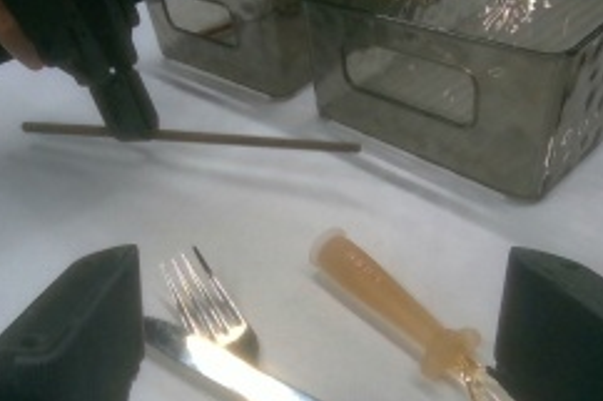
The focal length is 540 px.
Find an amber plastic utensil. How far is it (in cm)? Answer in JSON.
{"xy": [444, 344], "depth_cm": 20.4}
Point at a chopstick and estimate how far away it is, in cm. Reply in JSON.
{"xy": [31, 125], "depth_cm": 39.7}
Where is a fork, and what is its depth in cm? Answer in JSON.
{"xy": [215, 322], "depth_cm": 24.2}
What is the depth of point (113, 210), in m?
0.316
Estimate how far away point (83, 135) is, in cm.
38.3
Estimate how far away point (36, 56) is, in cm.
28.4
